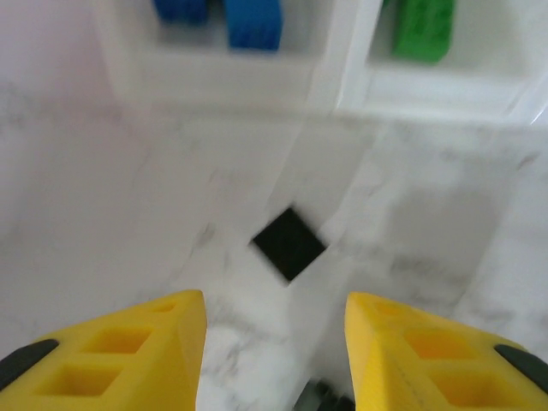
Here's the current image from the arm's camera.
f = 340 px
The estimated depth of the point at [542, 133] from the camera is 24 centimetres.
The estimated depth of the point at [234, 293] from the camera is 20 centimetres.
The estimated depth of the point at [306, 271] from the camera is 21 centimetres.
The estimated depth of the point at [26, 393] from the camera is 5 centimetres.
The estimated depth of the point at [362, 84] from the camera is 18 centimetres.
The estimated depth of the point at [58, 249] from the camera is 19 centimetres.
